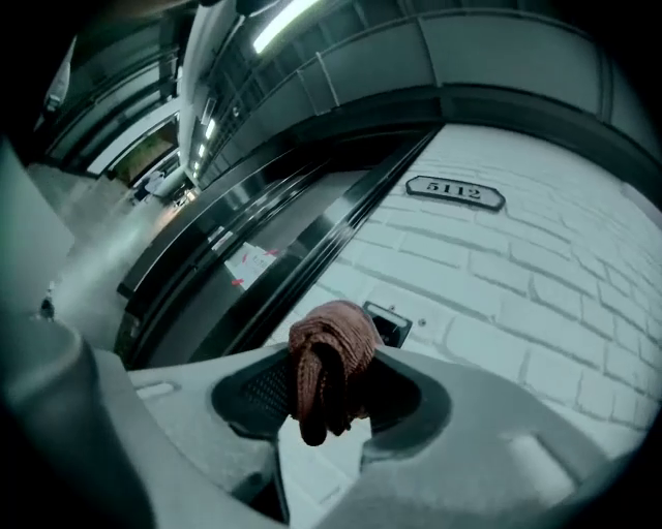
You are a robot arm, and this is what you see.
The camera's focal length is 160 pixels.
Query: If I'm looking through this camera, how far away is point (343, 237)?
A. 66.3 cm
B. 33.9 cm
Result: B
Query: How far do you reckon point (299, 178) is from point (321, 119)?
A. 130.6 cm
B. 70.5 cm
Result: A
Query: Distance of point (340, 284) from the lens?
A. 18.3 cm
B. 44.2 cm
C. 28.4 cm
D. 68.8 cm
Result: C
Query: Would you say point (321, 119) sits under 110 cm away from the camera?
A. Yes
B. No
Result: B
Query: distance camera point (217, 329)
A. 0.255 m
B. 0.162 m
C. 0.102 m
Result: A
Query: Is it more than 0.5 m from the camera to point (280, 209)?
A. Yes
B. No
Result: A
